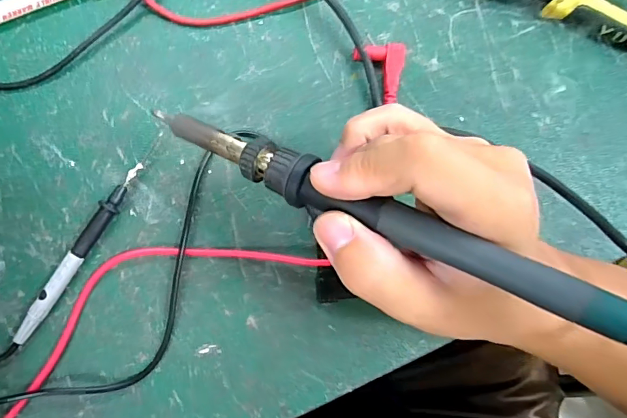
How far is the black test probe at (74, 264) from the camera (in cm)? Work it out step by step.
Edge pixels: (140, 162), (15, 344)
Real size ≈ 12.3 cm
Size in the image = sqrt((140 - 15)^2 + (344 - 162)^2) = 221 px
Focal length ≈ 460 px
Distance = focal length * real size / size in the image = 460 * 12.3 / 221 = 25.6 cm
